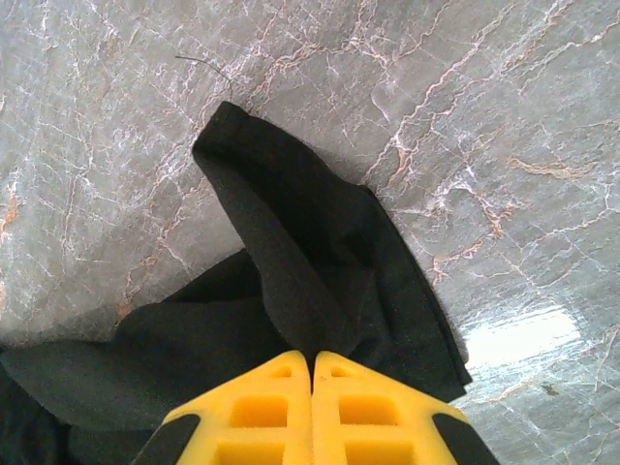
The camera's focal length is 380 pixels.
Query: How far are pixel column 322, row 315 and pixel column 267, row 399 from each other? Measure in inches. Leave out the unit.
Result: 1.7
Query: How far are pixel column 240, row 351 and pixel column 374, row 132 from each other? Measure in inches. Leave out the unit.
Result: 5.1
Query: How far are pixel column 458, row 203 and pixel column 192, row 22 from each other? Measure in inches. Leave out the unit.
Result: 5.7
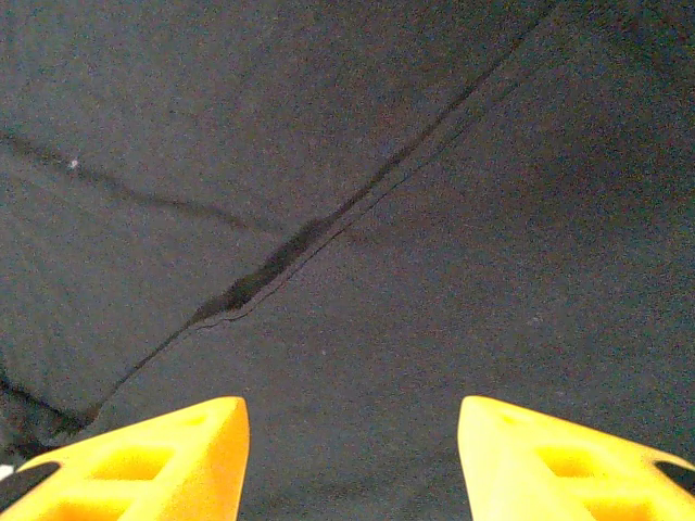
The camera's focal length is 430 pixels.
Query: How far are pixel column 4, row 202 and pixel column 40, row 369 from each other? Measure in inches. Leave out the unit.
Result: 6.1
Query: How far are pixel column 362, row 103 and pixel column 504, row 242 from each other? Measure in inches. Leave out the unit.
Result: 2.7
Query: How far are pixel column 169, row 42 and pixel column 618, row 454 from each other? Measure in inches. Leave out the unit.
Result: 8.1
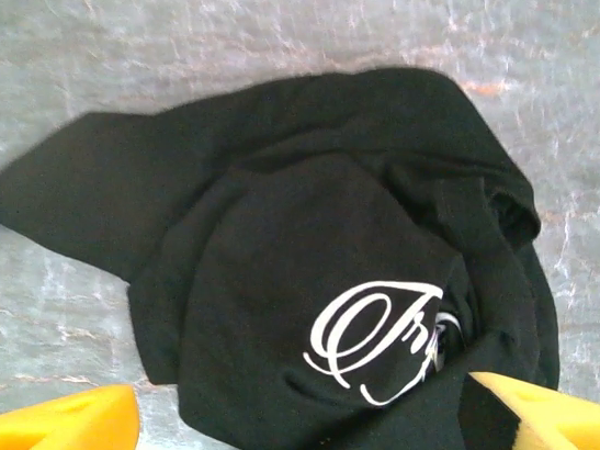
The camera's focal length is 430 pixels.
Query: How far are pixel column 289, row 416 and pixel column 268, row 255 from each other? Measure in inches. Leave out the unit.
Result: 3.3
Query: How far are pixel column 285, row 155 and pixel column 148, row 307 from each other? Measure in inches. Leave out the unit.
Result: 4.8
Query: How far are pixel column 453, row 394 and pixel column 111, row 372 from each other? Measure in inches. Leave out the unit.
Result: 7.6
